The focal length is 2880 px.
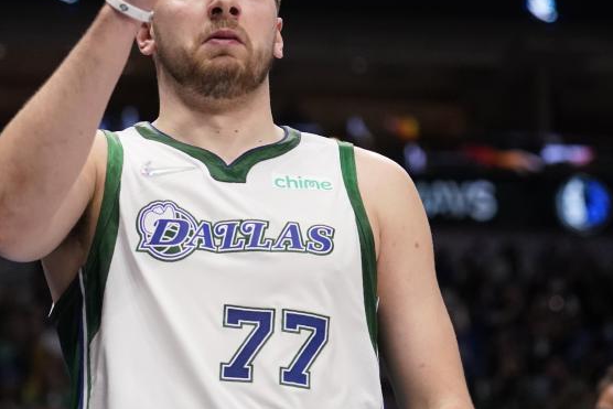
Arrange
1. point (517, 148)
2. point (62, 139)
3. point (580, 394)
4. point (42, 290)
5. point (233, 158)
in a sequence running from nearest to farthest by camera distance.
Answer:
point (62, 139) → point (233, 158) → point (580, 394) → point (42, 290) → point (517, 148)

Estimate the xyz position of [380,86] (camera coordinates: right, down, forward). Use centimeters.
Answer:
(140, -222, 5423)

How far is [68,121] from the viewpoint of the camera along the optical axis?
4944 millimetres

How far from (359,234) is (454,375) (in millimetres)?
335

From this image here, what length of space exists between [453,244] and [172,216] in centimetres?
3449

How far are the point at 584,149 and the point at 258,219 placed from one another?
36.7 m

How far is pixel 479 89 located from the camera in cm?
5283

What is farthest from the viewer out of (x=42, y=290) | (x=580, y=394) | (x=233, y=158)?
(x=42, y=290)

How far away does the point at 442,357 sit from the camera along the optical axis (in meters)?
5.70

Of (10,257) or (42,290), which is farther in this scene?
(42,290)

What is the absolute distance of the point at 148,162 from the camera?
5.83 metres

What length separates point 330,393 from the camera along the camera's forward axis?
537 cm

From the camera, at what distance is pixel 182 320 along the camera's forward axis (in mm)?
5361

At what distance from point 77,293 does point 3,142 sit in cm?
69

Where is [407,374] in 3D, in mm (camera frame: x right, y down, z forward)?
(200, 337, 5736)

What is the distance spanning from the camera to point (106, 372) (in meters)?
5.42

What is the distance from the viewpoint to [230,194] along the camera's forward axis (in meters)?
5.70

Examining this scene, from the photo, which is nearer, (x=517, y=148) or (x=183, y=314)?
(x=183, y=314)

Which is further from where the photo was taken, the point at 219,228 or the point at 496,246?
the point at 496,246

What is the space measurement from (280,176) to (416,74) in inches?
1843

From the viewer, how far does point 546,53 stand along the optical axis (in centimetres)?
4755

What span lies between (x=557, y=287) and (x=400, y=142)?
4.67m

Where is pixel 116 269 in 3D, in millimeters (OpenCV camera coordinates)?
(-365, 125, 5532)
